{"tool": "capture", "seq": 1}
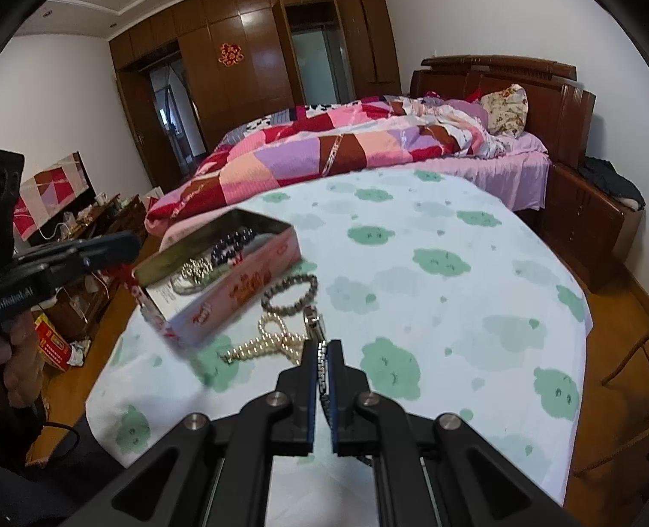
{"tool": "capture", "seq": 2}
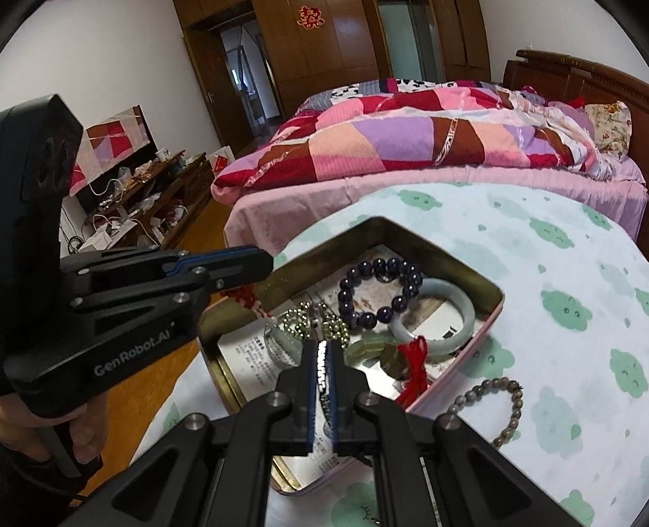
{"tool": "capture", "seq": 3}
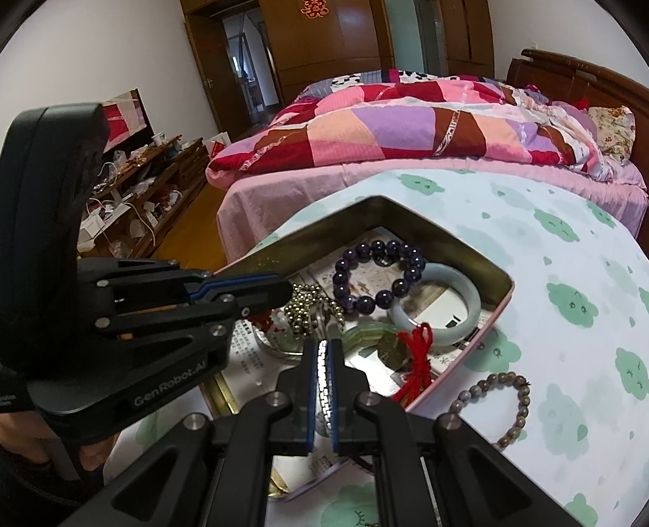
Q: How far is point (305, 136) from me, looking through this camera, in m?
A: 0.7 meters
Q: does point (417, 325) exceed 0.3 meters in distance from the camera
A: nope
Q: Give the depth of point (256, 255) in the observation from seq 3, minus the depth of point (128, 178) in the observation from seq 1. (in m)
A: -2.1 meters
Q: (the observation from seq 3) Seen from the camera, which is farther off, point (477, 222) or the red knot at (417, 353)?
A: point (477, 222)
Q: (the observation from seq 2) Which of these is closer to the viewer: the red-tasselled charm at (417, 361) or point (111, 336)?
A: point (111, 336)
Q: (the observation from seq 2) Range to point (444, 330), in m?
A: 0.2 meters
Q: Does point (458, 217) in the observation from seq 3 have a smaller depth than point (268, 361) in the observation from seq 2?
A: nope
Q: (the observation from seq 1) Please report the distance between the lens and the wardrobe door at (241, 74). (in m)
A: 2.4 meters
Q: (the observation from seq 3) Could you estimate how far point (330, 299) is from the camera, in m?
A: 0.2 meters
